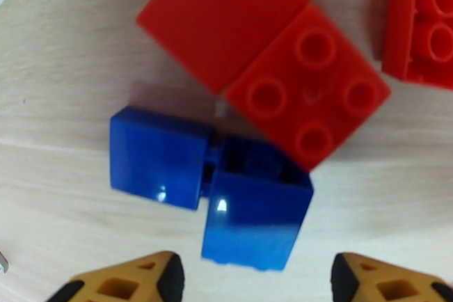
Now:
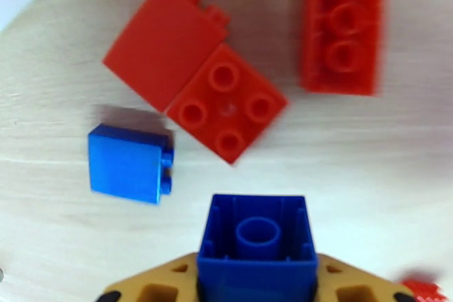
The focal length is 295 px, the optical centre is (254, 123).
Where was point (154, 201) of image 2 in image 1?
[192, 206]
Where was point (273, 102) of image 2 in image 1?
[376, 90]
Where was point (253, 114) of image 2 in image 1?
[350, 104]
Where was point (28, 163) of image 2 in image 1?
[38, 148]
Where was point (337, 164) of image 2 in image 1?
[409, 170]
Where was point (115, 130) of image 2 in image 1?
[147, 115]
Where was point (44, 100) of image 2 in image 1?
[58, 74]
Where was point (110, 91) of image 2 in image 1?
[143, 65]
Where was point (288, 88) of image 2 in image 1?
hidden
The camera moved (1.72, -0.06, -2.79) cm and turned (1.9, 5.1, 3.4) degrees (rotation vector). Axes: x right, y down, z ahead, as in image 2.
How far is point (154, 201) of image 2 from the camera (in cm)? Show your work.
In image 1: (192, 206)
Lens distortion: too large to triangulate
Depth by eye ≈ 13.3 cm
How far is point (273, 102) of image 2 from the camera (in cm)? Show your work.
In image 1: (376, 90)
Lens distortion: too large to triangulate
Depth by eye ≈ 10.0 cm
